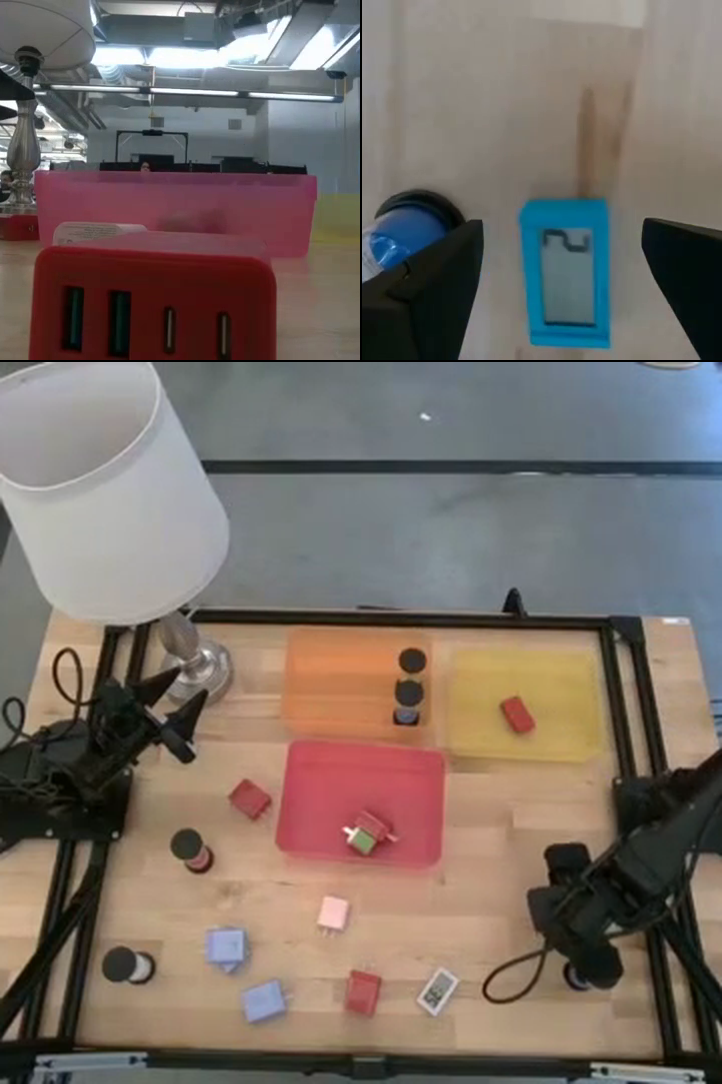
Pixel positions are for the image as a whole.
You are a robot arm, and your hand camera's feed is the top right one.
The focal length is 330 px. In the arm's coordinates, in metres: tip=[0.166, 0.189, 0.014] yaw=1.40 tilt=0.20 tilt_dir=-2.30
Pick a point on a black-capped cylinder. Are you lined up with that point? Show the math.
Black-capped cylinder: at (408, 225)
Going straight down, the gripper lands at: (572, 218)
Offset right in the picture ≈ -0.062 m
Offset up in the picture ≈ -0.003 m
Picture right, in the arm's axes = (cos(yaw), sin(yaw)) = (cos(1.40), sin(1.40)) = (0.170, 0.985)
Picture up, in the arm's axes = (-sin(yaw), cos(yaw)) = (-0.985, 0.170)
Move = offset right × picture right + offset up × picture up = -0.062 × (0.170, 0.985) + (-0.003) × (-0.985, 0.170) = (-0.008, -0.062) m
Goal = tip + move = (0.166, 0.189) + (-0.008, -0.062) = (0.158, 0.127) m
Distance to move = √((-0.008)² + (-0.062)²) = 0.063 m
Lined up (within 0.02 m)? 0.063 ≥ 0.02, so no
